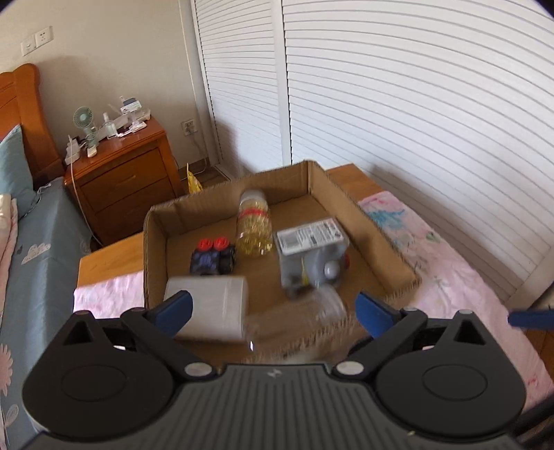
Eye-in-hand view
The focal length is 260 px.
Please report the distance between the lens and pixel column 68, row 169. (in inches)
Estimated at 31.9 inches.
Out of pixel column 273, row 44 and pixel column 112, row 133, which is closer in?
Pixel column 273, row 44 is closer to the camera.
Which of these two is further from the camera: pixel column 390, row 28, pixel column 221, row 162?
My answer is pixel column 221, row 162.
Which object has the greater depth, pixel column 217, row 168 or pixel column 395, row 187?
The farther one is pixel column 217, row 168.
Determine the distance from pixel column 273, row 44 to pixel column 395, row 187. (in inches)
Best guess: 21.2 inches.
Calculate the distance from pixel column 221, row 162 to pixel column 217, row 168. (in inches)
About 2.1 inches, straight-line.
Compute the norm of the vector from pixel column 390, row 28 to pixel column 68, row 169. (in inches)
~46.9 inches
